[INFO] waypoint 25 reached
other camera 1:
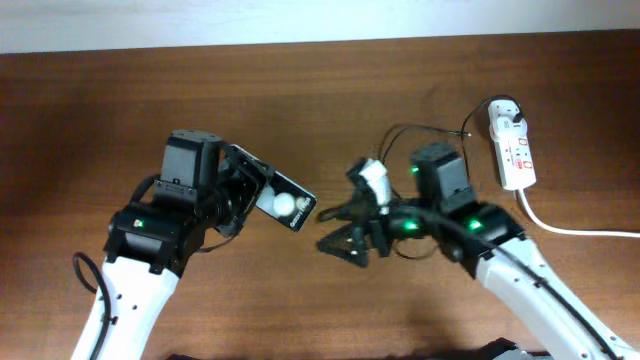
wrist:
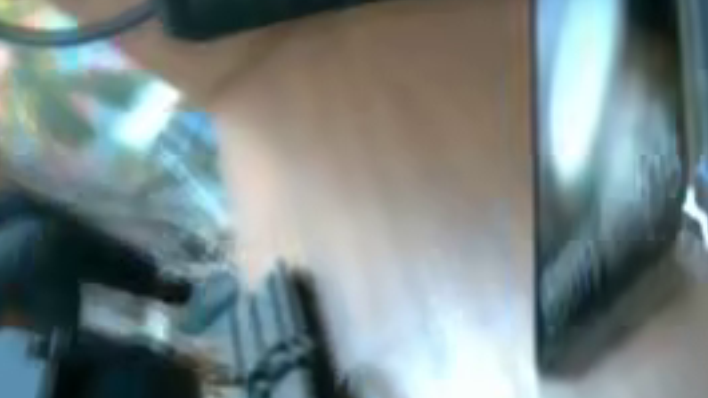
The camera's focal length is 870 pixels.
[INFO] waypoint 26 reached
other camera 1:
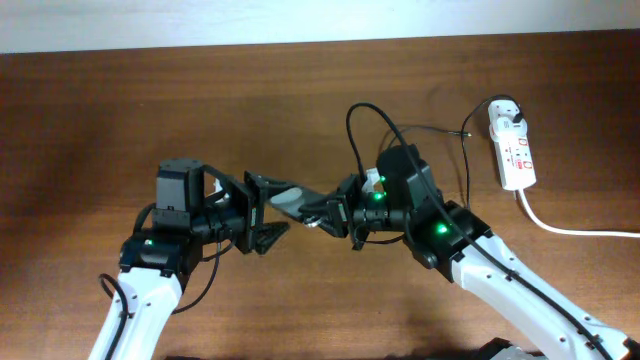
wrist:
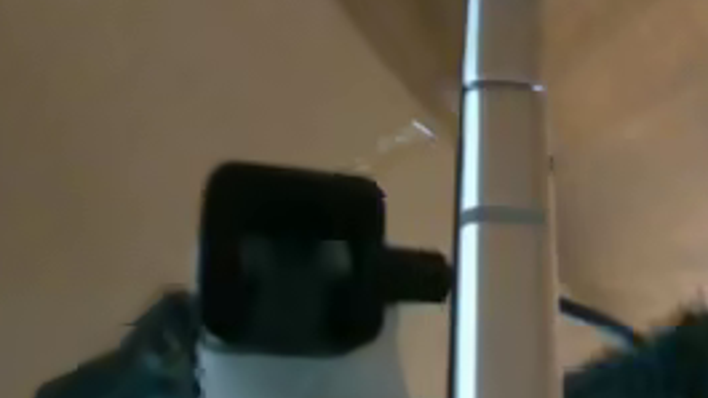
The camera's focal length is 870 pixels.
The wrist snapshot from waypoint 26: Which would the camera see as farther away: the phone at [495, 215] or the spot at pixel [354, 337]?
The spot at pixel [354, 337].
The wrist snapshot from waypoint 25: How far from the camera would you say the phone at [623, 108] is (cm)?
11.6 cm.
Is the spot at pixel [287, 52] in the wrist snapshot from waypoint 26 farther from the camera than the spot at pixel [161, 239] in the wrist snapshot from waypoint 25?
No.
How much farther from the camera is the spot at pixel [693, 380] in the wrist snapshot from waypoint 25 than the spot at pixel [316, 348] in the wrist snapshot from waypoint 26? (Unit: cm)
13.1 cm.
